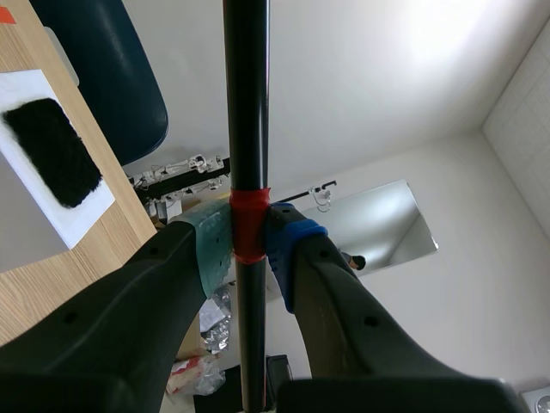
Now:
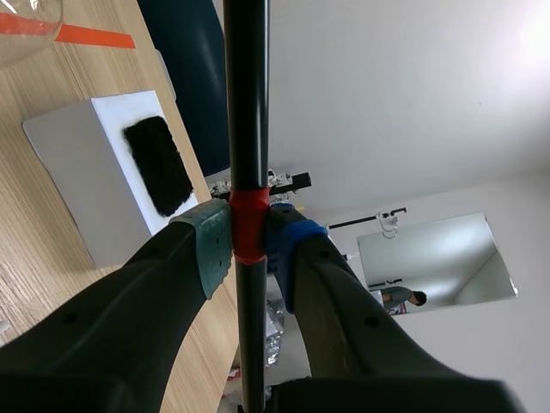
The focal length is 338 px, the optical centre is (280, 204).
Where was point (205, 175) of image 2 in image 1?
[123, 163]
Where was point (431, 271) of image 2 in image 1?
[365, 238]
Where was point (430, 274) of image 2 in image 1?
[364, 241]
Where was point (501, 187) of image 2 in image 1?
[419, 154]
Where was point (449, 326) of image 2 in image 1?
[384, 286]
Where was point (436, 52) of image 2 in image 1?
[351, 27]
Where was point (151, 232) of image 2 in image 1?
[54, 225]
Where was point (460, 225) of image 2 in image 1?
[386, 193]
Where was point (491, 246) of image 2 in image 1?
[415, 209]
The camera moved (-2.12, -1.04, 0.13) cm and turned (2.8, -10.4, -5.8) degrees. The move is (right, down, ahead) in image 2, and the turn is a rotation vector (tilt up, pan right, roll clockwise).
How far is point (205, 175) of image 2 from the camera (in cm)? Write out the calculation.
In image 1: (123, 163)
Lens distortion: small
Corrected for the turn = (123, 163) rotated by (-2.8, 10.4, 5.8) degrees = (197, 170)
Disparity in x = 197 - 205 = -8 px, too small to triangulate
Estimated depth: about 75.6 cm
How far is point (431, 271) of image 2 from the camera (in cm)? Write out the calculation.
In image 1: (365, 238)
Lens distortion: small
Corrected for the turn = (365, 238) rotated by (-2.8, 10.4, 5.8) degrees = (430, 270)
Disparity in x = 430 - 431 = -1 px, too small to triangulate
Estimated depth: about 267.9 cm
